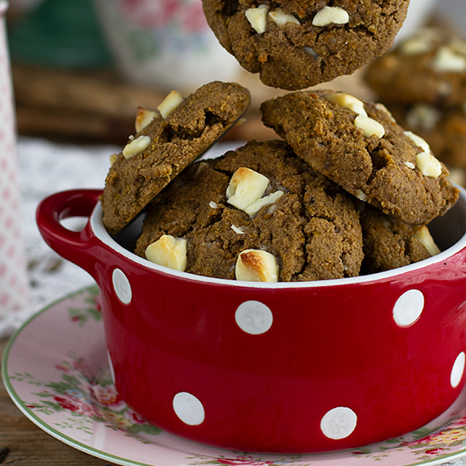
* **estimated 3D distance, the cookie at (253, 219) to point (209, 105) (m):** 0.042
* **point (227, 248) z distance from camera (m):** 0.442
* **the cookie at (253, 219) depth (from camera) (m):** 0.449
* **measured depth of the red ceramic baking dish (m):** 0.427
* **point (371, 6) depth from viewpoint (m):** 0.457
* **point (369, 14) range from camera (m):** 0.457
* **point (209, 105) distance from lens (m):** 0.450
